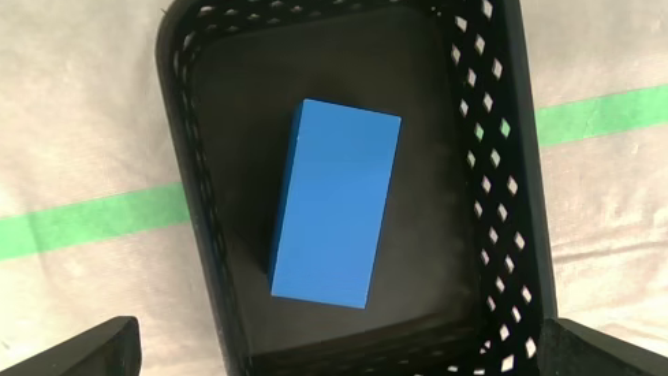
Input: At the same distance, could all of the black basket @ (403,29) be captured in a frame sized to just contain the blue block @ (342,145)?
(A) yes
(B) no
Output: B
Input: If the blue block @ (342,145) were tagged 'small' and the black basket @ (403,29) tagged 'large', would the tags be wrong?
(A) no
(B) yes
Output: A
